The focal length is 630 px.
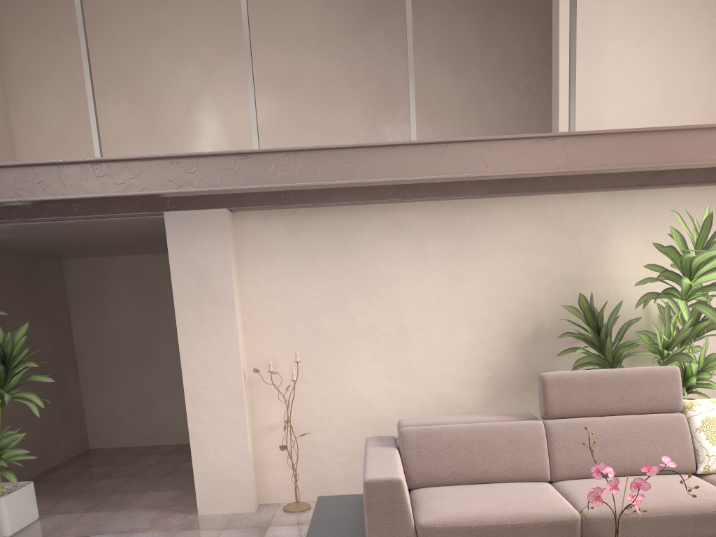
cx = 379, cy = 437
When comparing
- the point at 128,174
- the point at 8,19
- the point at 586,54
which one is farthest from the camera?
the point at 8,19

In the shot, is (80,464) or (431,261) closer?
(431,261)

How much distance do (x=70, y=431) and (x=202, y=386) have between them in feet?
10.2

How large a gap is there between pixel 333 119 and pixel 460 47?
129 centimetres

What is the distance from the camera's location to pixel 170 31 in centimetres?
563

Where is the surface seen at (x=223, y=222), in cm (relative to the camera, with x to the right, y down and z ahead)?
(-100, -138, 405)

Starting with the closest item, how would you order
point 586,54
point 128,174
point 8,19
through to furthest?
point 128,174
point 586,54
point 8,19

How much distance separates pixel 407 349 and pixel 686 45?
8.72 feet

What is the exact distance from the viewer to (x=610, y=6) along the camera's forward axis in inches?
160

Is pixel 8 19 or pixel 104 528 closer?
pixel 104 528

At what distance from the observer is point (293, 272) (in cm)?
429

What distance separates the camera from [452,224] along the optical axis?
423 centimetres

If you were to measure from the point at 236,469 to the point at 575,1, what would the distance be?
3384 mm

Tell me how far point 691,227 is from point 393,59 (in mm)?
3143

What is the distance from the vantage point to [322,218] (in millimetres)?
4222

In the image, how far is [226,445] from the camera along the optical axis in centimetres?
434

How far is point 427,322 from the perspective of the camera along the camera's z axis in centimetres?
436

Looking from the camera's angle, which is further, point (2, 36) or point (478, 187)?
point (2, 36)

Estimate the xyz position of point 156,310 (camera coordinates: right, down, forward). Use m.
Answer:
(-2.36, -1.34, 6.69)

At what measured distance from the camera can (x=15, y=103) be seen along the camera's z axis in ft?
18.8

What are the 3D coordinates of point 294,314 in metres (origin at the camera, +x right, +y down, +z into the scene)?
(-0.58, -0.85, 4.35)

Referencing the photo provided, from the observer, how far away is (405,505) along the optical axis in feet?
9.55

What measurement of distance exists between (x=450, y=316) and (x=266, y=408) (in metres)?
1.44
